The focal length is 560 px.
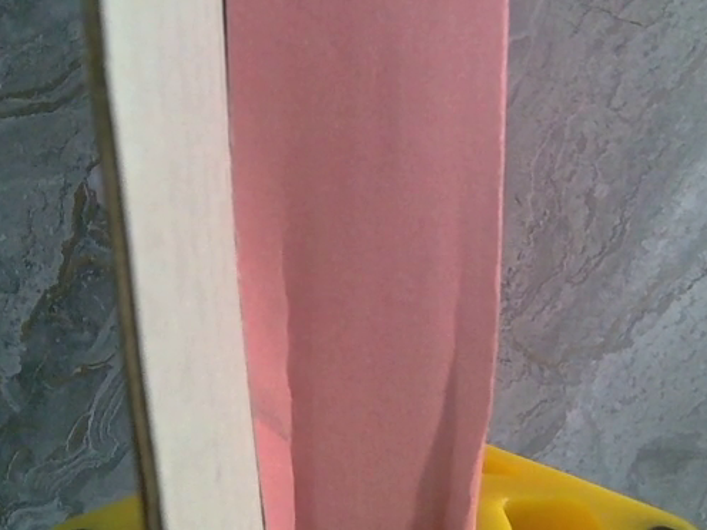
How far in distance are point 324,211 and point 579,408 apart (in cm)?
15.8

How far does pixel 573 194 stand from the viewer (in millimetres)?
183

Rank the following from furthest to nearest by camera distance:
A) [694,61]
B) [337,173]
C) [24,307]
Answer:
[24,307]
[694,61]
[337,173]

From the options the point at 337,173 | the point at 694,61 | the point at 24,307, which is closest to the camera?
the point at 337,173

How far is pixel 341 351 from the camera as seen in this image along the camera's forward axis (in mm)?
69

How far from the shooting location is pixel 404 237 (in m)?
0.068

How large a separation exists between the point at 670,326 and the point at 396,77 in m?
0.162

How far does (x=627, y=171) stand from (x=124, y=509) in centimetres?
17.4

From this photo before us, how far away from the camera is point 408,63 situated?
0.218 feet

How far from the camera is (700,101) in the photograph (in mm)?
176

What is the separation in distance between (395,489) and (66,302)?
0.173m

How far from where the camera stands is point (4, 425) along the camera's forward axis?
0.211m

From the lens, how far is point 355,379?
70 millimetres

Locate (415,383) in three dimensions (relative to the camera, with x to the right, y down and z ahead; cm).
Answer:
(0.8, 1.5, 7.0)

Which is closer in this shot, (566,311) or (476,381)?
(476,381)

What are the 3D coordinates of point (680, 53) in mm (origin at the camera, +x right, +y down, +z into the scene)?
(104, -67, 175)

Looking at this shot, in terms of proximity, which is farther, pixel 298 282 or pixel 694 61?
pixel 694 61

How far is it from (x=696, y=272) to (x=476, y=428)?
150mm

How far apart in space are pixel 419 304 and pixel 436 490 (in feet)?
0.079

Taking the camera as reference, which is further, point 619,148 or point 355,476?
point 619,148

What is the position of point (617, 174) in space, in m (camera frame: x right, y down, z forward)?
(0.086, -0.030, 0.181)

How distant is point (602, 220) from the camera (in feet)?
0.601

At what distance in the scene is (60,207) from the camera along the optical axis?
0.199 metres
